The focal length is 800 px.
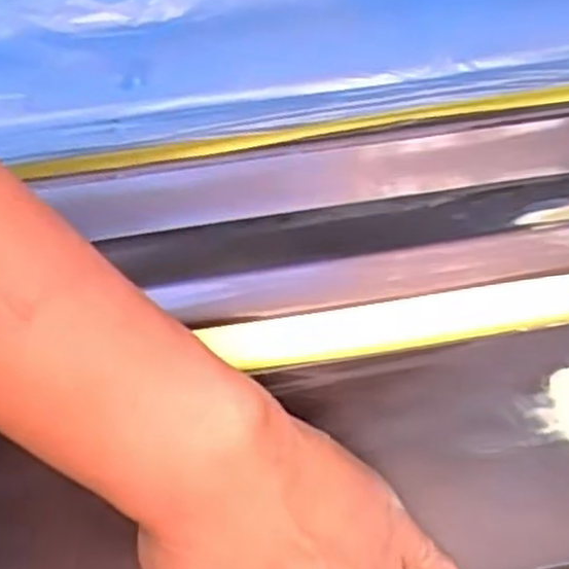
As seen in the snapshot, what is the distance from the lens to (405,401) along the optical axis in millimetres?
374

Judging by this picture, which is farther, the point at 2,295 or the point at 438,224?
the point at 438,224

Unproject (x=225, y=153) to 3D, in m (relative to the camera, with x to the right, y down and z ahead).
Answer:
(-0.032, -0.071, 0.432)

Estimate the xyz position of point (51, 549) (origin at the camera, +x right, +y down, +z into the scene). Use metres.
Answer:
(-0.109, 0.124, 0.387)

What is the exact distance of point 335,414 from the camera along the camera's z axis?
375mm

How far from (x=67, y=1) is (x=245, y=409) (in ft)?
1.223

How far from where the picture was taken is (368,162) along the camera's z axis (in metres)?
0.432

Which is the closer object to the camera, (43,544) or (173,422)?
(173,422)

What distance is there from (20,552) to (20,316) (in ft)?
0.579

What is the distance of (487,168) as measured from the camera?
1.402 feet

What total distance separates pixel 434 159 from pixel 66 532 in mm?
264

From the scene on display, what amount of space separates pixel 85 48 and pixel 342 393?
29.2 centimetres

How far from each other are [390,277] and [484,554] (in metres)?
0.154

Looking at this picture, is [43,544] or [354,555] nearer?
[354,555]

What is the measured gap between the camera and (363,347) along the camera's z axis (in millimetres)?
360

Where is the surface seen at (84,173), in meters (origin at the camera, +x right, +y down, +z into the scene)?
(-0.107, -0.060, 0.433)

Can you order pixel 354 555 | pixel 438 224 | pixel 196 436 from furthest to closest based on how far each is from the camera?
pixel 438 224
pixel 354 555
pixel 196 436

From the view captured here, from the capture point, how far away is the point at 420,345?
0.364 metres

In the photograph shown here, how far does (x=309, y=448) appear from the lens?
32.0cm

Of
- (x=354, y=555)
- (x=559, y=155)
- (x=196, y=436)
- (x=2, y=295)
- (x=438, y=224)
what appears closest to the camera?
(x=2, y=295)

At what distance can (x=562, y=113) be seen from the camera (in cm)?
44.2

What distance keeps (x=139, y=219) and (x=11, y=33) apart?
197 millimetres

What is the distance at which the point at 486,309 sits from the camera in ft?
1.184
